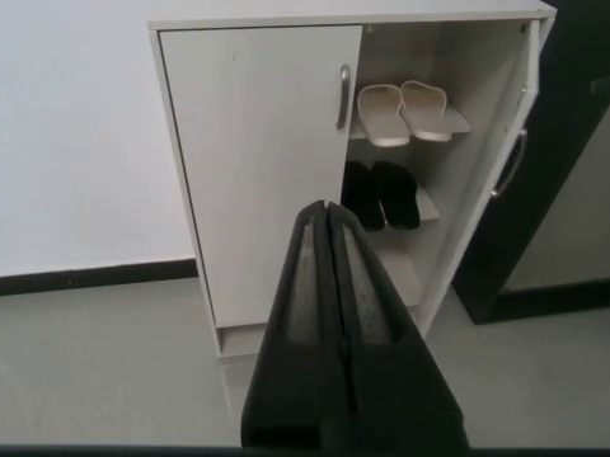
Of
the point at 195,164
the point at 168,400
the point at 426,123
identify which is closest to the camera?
the point at 195,164

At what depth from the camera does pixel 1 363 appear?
1.063m

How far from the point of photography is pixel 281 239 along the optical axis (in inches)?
32.31

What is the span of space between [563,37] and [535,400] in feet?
2.853

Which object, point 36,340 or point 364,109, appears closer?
point 364,109

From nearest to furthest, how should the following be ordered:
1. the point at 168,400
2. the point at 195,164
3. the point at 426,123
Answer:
the point at 195,164 → the point at 426,123 → the point at 168,400

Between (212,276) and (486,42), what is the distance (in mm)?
676

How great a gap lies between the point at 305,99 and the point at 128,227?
72.0cm

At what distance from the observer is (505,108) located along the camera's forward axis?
710 millimetres

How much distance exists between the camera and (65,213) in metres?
1.053

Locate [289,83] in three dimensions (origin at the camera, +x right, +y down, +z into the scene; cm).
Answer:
(-2.4, -20.9, 59.9)

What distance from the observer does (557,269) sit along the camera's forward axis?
1083mm

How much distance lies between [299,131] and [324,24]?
0.528ft

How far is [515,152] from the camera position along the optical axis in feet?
3.228

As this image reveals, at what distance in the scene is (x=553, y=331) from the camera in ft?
4.044

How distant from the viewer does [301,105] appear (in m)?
0.630

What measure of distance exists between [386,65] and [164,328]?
2.953 ft

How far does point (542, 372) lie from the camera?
1.145m

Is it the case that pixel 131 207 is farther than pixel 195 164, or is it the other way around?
pixel 131 207

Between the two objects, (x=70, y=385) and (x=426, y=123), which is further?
(x=70, y=385)

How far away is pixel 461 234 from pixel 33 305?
1.182 meters

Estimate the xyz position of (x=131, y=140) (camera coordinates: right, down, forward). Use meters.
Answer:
(-0.401, -0.204, 0.947)

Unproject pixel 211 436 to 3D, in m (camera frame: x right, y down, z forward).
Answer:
(-0.223, 0.494, 0.975)
